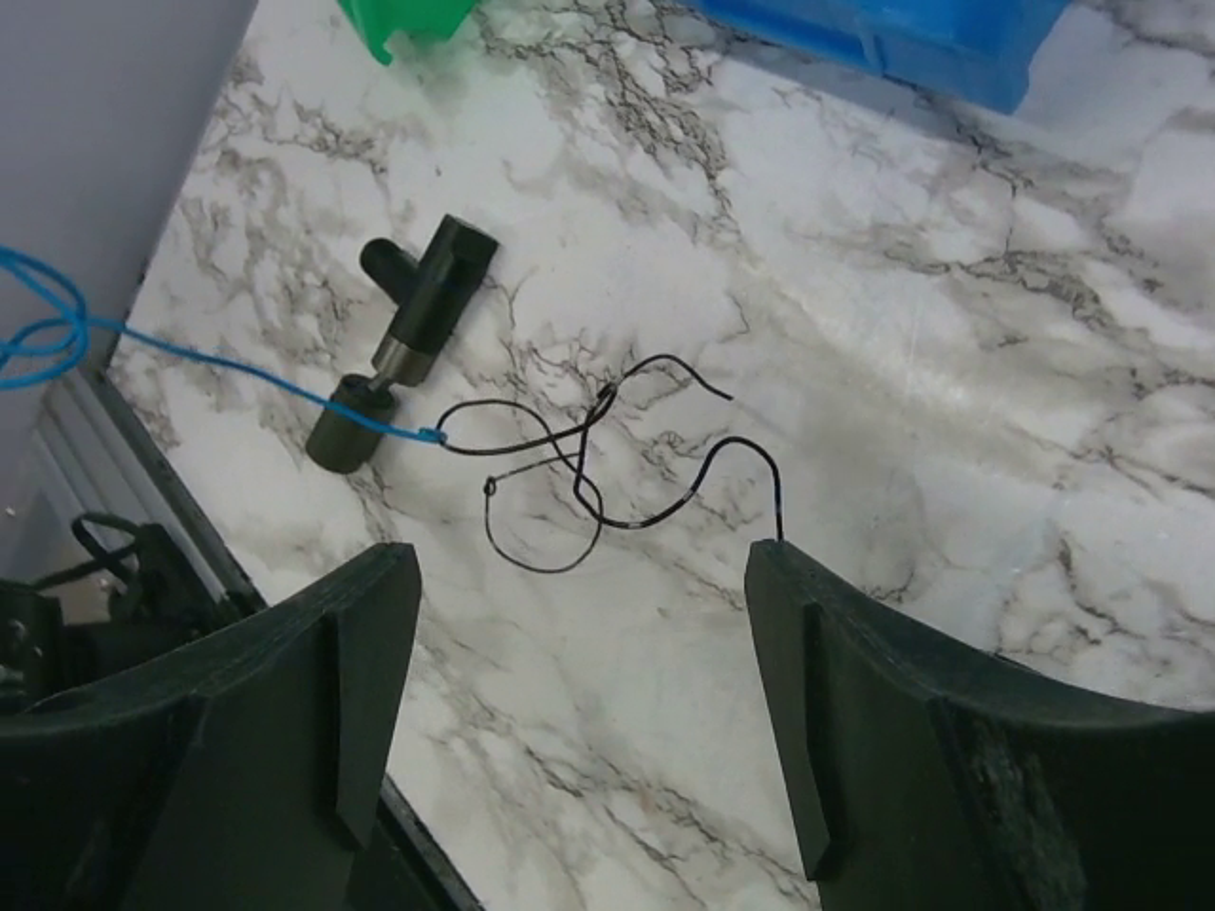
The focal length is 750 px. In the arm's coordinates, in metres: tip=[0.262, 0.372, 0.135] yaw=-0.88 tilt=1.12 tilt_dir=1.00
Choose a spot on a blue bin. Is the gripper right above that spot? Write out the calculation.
Blue bin: at (969, 48)
Going straight down, the gripper lands at: (786, 564)
Gap right in the image ~ 0.073 m
Gap up in the image ~ 0.120 m
Image right, in the arm's axes = (cos(yaw), sin(yaw)) = (cos(-0.88), sin(-0.88)) = (0.637, -0.771)
Image up, in the arm's axes = (-sin(yaw), cos(yaw)) = (0.771, 0.637)
Move = gap right * image right + gap up * image up = 0.073 * (0.637, -0.771) + 0.120 * (0.771, 0.637) = (0.139, 0.020) m
Target = tip + move = (0.262, 0.372) + (0.139, 0.020) = (0.401, 0.392) m
Length of the move = sqrt(0.139**2 + 0.020**2) = 0.140 m
Lined up (within 0.02 m)? 0.140 >= 0.02, so no
